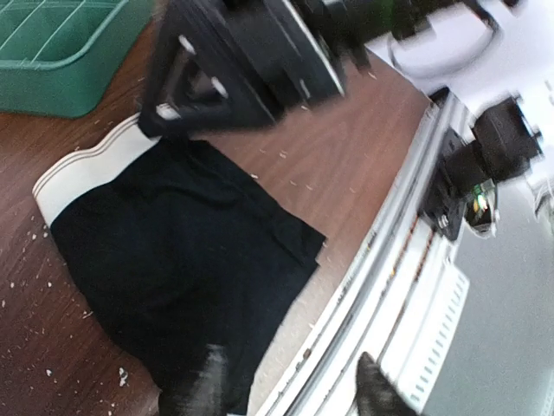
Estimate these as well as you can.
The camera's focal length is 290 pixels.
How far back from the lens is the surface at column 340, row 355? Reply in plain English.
From the lens, the surface at column 340, row 355 is about 24.1 cm away.

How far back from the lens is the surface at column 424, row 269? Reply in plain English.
From the lens, the surface at column 424, row 269 is about 30.1 cm away.

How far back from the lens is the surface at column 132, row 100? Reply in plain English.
From the lens, the surface at column 132, row 100 is about 25.8 cm away.

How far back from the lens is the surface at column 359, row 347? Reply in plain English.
From the lens, the surface at column 359, row 347 is about 24.9 cm away.

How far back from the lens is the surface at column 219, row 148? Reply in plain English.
From the lens, the surface at column 219, row 148 is about 27.1 cm away.

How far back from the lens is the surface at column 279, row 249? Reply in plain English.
From the lens, the surface at column 279, row 249 is about 25.4 cm away.

